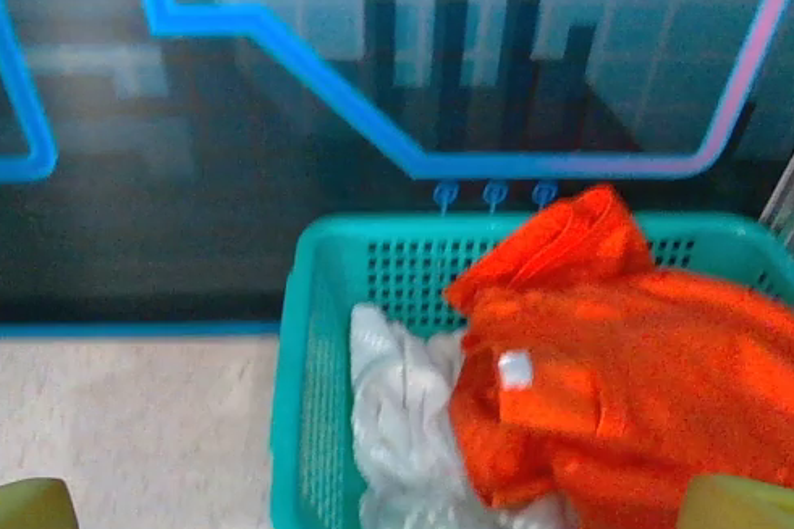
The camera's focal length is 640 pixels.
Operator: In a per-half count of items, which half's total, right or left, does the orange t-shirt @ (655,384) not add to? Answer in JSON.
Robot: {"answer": "left"}
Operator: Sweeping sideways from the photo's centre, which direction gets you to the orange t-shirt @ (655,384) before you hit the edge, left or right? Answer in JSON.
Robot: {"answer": "right"}
